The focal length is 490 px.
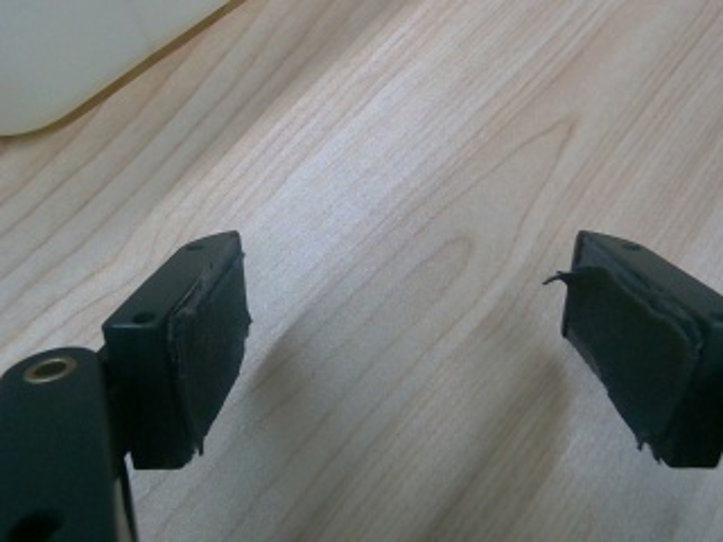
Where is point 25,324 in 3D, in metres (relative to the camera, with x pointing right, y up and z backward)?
(-0.081, -0.013, -0.120)

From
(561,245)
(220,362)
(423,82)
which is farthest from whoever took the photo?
(423,82)

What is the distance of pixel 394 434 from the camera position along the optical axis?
0.341 ft

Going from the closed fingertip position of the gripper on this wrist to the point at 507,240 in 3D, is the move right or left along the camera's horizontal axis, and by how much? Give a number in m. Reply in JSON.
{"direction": "right", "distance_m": 0.024}

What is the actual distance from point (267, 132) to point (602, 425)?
0.113 meters

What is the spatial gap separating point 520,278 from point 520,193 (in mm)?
25

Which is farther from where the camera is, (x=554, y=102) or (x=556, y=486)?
(x=554, y=102)

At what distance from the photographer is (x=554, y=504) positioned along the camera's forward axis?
96 millimetres

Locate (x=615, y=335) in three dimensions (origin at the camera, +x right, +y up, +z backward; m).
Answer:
(0.043, -0.011, -0.083)

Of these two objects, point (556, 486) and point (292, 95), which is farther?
point (292, 95)

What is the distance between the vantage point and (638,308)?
3.00 inches

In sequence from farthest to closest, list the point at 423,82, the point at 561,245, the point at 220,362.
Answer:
the point at 423,82, the point at 561,245, the point at 220,362

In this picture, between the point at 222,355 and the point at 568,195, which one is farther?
the point at 568,195

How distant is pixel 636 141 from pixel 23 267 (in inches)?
6.50

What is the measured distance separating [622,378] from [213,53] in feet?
0.475

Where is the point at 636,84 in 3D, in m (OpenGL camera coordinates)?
(0.080, 0.054, -0.140)

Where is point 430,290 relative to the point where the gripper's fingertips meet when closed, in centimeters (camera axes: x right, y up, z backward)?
(0.4, -0.3, -0.6)

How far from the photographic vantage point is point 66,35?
12.8cm

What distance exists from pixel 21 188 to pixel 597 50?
17.2 centimetres

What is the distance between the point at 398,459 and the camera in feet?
0.334

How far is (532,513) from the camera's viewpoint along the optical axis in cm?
9.6

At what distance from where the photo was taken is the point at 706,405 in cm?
6.5

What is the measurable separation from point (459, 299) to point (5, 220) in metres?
0.122

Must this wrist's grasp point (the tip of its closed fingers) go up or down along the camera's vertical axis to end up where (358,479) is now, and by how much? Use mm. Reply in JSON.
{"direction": "down", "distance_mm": 41}

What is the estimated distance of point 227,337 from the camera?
0.090 meters

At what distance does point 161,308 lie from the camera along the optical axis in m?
0.071

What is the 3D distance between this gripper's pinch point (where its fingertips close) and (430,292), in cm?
0.8
